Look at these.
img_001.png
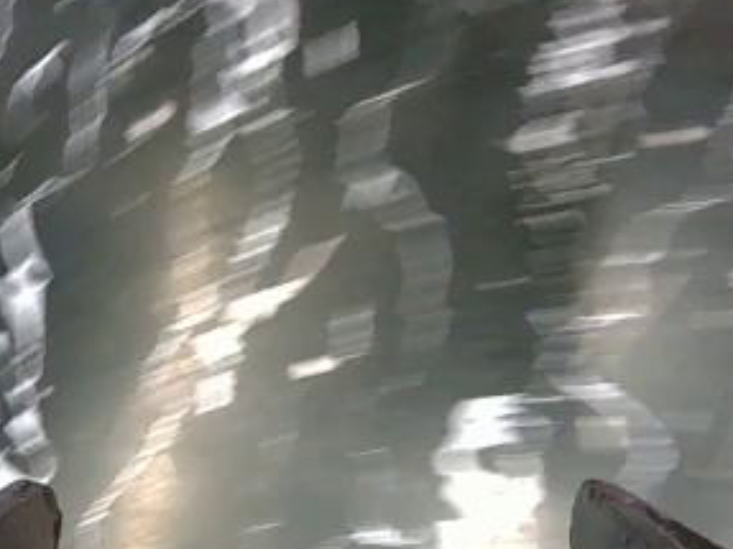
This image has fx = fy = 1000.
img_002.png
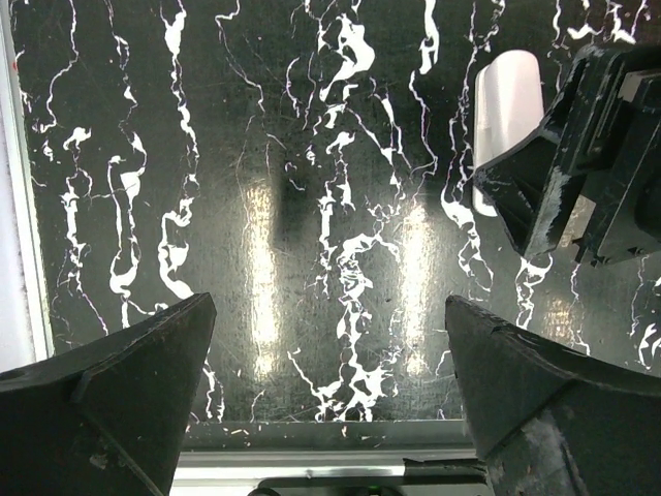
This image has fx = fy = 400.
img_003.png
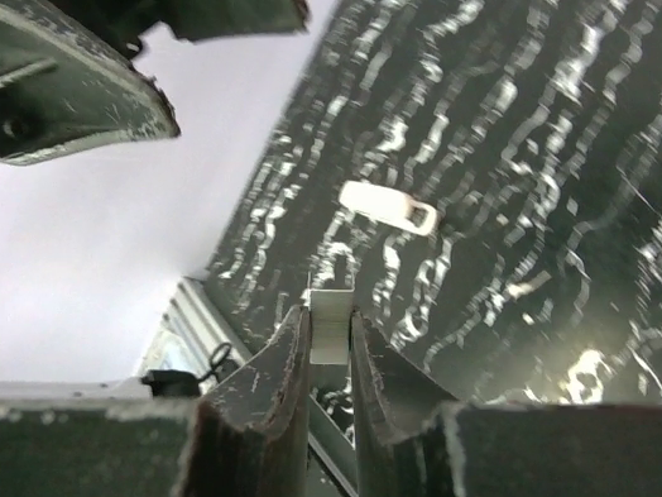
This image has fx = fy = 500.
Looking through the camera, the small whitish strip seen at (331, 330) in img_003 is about 6 inches away.
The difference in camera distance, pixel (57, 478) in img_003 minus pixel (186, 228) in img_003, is -29 inches.
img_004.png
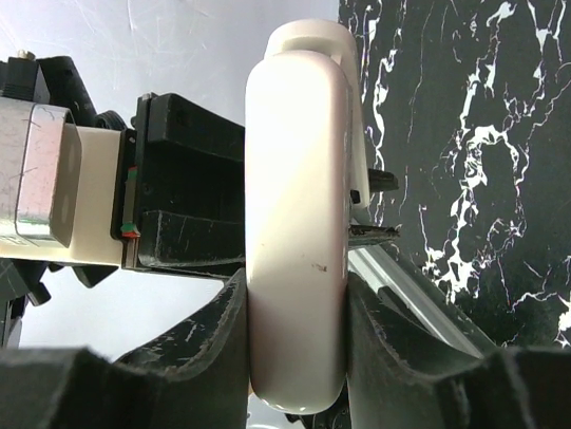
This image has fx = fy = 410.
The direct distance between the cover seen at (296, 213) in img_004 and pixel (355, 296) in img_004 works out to 1 inch.
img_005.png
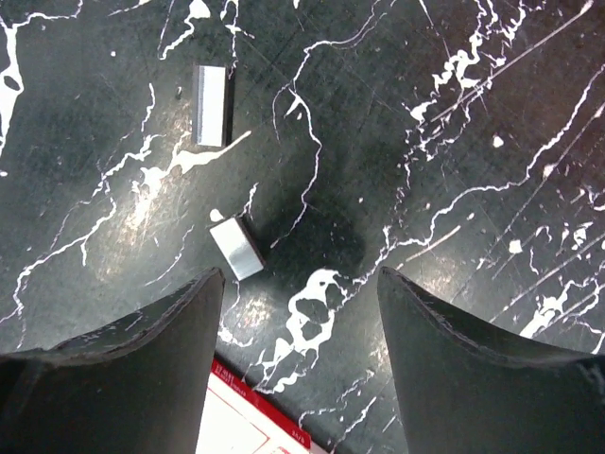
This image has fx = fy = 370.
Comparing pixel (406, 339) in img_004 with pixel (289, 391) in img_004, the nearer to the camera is pixel (406, 339) in img_004.
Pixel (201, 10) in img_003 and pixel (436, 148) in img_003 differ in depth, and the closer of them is pixel (201, 10) in img_003.
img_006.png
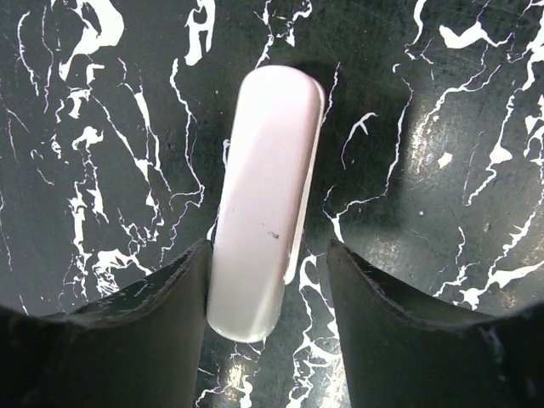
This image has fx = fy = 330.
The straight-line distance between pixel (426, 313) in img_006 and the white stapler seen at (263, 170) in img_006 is 3 inches.
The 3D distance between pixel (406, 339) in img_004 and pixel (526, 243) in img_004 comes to 9 inches.
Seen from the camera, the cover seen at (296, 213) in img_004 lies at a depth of 4 inches.
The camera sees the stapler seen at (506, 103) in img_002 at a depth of 10 inches.
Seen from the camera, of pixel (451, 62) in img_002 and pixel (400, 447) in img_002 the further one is pixel (400, 447) in img_002.
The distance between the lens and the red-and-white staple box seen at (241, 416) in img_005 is 7 inches.
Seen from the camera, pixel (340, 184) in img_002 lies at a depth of 12 inches.
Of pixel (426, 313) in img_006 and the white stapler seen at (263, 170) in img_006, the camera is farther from the white stapler seen at (263, 170) in img_006.
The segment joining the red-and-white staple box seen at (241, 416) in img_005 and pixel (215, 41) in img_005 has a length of 7 inches.
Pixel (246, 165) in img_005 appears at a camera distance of 6 inches.
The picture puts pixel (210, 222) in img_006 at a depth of 7 inches.
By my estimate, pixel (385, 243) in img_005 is 7 inches from the camera.
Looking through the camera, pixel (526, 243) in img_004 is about 11 inches away.
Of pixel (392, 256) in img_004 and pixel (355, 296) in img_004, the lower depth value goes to pixel (355, 296) in img_004.
